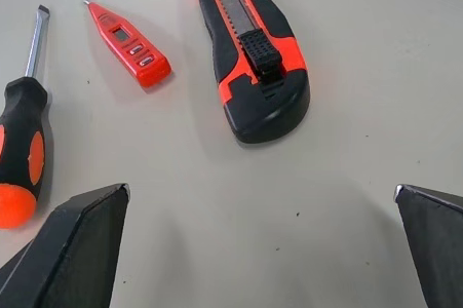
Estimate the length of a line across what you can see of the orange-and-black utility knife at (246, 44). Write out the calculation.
Physical span: about 3.2 cm
Edge pixels: (213, 53), (291, 33)
Apparent span = sqrt((291 - 213)^2 + (53 - 33)^2) = 81 px
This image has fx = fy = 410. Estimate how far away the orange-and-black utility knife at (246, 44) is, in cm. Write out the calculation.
Depth = focal length * physical span / apparent span = 410 * 3.2 / 81 = 16.2 cm
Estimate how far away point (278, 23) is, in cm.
16.3
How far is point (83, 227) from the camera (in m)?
0.073
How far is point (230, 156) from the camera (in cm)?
14.5
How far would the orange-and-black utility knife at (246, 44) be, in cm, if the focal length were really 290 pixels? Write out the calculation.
Depth = focal length * physical span / apparent span = 290 * 3.2 / 81 = 11.5 cm
